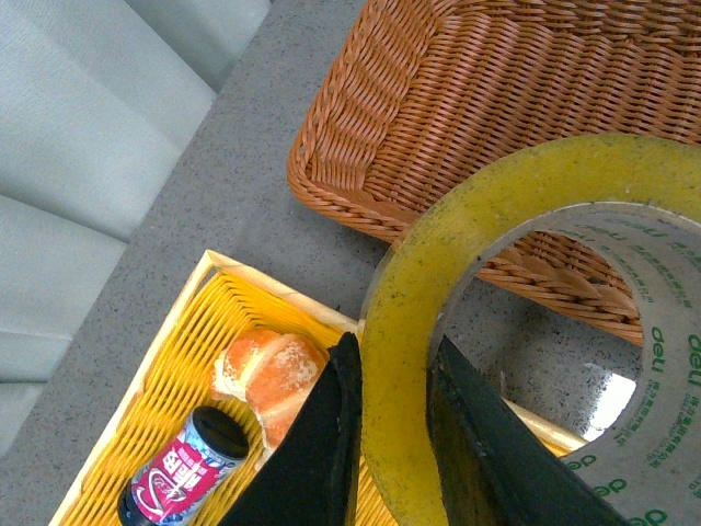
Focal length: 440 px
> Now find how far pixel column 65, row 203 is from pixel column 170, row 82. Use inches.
5.5 inches.
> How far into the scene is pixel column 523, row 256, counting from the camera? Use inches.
10.4 inches.
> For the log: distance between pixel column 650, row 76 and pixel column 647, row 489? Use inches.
11.2 inches.
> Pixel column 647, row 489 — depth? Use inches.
4.6 inches.
